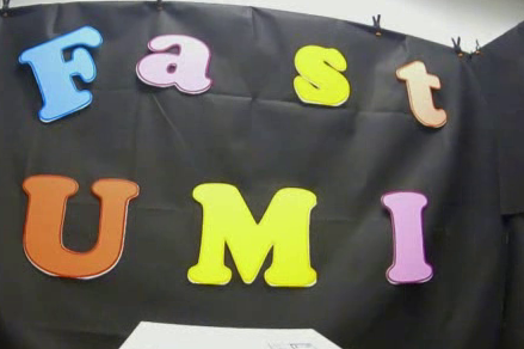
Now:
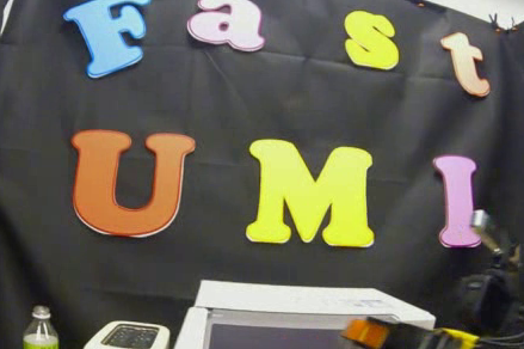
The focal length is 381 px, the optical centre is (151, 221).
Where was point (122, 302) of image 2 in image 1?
[68, 339]
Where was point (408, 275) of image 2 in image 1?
[351, 313]
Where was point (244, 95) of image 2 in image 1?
[189, 138]
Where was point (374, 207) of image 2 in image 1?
[317, 247]
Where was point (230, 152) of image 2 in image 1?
[174, 196]
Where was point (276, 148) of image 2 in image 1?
[219, 192]
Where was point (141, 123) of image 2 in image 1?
[88, 168]
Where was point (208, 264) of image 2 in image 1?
[149, 305]
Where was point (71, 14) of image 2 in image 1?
[25, 57]
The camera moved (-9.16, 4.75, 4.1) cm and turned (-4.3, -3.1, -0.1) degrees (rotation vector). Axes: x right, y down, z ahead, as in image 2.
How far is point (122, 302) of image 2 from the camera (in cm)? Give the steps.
In image 1: (68, 339)
Lens distortion: too large to triangulate
Depth ≈ 90.9 cm
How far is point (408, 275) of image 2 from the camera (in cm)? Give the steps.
In image 1: (351, 313)
Lens distortion: too large to triangulate
Depth ≈ 81.8 cm
